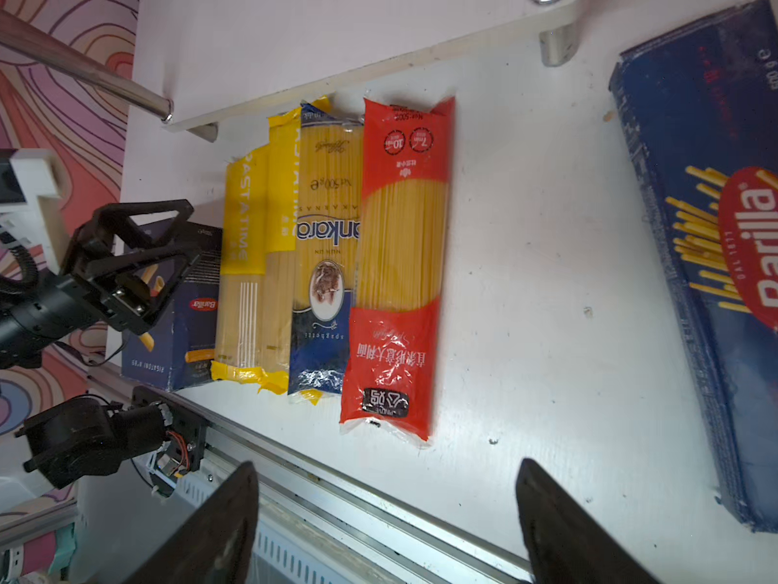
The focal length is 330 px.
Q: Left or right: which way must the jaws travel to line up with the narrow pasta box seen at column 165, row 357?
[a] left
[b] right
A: a
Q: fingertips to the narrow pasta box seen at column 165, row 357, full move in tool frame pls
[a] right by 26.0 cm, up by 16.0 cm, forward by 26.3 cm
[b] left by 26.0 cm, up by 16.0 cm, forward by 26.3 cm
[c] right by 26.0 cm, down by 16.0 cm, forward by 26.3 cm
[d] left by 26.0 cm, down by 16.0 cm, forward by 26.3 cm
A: d
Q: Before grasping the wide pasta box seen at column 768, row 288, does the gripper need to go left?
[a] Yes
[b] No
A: b
